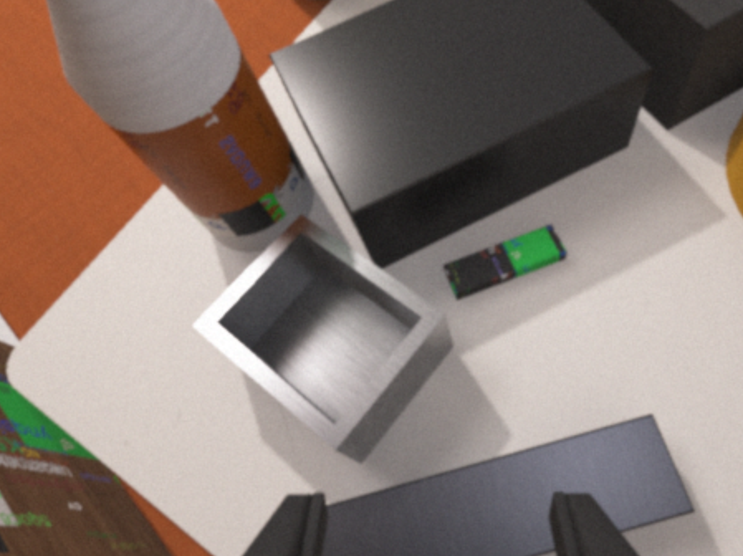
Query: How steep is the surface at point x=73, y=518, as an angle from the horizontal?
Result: 90°
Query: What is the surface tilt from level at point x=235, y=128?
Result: 90°
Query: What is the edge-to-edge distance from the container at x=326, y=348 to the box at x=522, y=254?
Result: 17 mm
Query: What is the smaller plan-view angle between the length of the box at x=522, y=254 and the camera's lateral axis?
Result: 17°
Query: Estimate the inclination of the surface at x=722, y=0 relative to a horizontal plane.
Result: 0°
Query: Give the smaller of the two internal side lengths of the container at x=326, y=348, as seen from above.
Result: 47 mm
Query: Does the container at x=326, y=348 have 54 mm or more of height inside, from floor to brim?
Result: No
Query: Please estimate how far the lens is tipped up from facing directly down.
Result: 28°
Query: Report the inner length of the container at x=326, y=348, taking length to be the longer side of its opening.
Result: 61 mm
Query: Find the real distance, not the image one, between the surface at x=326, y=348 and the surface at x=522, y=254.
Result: 91 mm
